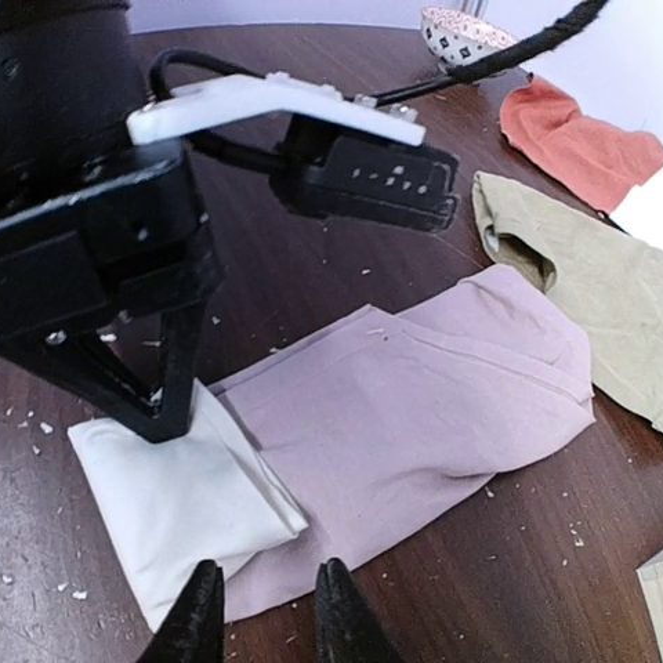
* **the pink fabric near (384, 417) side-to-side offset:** Right 45 millimeters
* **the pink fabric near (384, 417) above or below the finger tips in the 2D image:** Above
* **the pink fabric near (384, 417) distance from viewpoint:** 175 millimeters
